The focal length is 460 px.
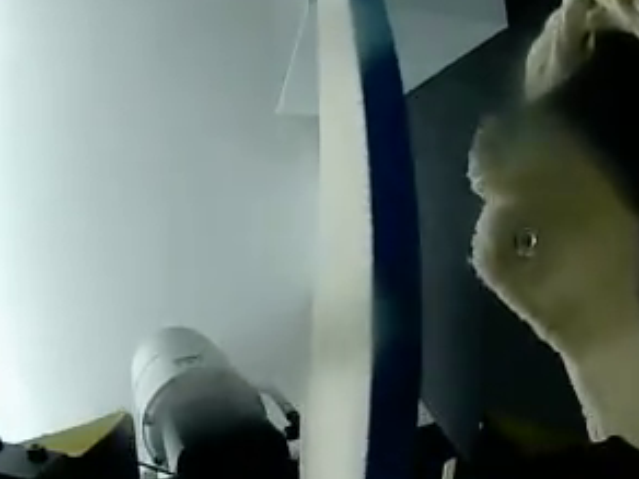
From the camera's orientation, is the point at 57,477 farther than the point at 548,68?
No

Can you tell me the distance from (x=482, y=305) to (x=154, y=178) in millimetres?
1295

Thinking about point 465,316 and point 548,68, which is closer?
point 548,68

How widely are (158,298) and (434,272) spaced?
4.071 feet

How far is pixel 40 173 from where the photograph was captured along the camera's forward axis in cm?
136.4

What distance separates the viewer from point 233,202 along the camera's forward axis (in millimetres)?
1482

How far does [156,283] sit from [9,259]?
576 millimetres

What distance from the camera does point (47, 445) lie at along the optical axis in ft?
0.247

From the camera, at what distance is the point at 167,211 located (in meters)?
1.452

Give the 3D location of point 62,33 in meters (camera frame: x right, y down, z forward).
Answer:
(-0.877, -0.722, 1.298)

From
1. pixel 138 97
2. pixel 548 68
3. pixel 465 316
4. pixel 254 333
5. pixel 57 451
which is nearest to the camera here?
pixel 57 451

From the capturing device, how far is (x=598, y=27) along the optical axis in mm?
104

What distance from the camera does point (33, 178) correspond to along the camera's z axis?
1.362 m

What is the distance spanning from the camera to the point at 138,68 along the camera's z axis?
136.1cm

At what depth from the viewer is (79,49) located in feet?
4.324

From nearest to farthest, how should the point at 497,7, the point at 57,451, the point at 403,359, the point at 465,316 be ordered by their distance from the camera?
1. the point at 403,359
2. the point at 57,451
3. the point at 497,7
4. the point at 465,316

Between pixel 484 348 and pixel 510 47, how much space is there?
23.0 cm

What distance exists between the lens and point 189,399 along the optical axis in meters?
0.284

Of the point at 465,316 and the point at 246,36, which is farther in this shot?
the point at 246,36

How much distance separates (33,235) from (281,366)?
3.289ft

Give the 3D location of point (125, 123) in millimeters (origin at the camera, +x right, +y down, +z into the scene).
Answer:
(-631, -386, 1386)

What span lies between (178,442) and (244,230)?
50.65 inches

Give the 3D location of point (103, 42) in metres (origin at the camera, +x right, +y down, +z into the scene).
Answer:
(-0.716, -0.670, 1.327)
